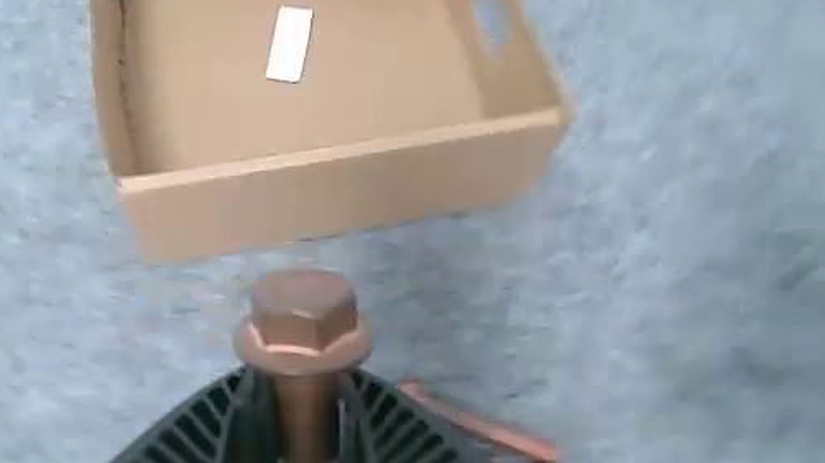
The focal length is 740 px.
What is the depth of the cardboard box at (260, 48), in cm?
33.5
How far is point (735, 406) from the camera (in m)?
0.331
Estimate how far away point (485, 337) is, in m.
0.338
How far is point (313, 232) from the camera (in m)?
0.348
